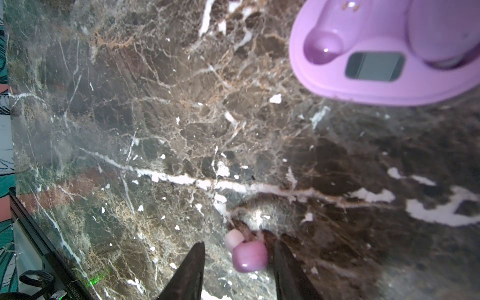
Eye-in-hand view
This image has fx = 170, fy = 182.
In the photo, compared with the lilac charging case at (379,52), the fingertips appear lower.
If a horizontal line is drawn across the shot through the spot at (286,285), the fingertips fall above it.
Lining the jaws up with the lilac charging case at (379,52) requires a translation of 47 millimeters to the right and 91 millimeters up.
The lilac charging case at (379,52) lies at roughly 54 millimeters from the camera.
